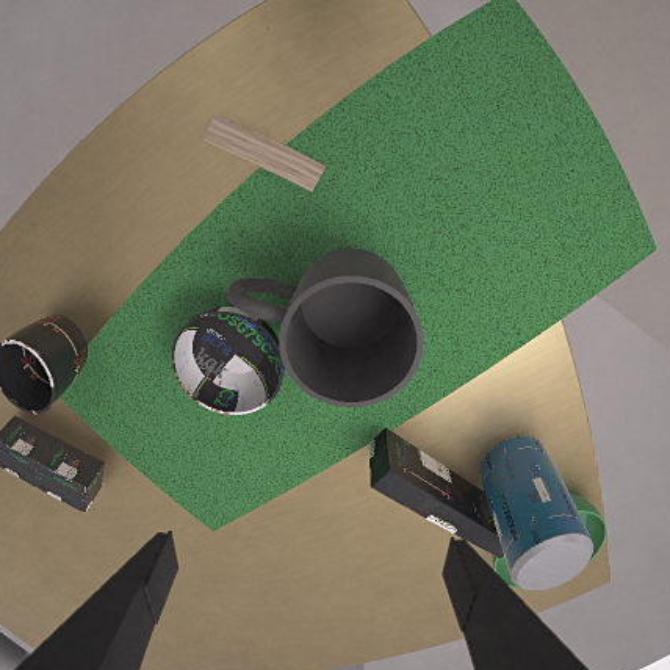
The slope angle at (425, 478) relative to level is 90 degrees.
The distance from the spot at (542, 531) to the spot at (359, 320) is 0.198 metres.
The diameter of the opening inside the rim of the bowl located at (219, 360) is 0.077 metres.
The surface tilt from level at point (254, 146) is 0 degrees.
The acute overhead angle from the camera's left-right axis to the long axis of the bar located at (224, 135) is 29 degrees.
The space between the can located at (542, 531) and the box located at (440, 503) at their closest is 0.007 metres.
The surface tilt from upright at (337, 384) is 0 degrees.
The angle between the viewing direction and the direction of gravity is 24 degrees.
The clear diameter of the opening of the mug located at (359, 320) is 0.073 metres.
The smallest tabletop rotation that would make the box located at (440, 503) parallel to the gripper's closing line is 34 degrees.
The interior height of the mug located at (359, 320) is 0.072 metres.
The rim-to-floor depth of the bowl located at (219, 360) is 0.029 metres.
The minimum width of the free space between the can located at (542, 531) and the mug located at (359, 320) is 0.140 metres.
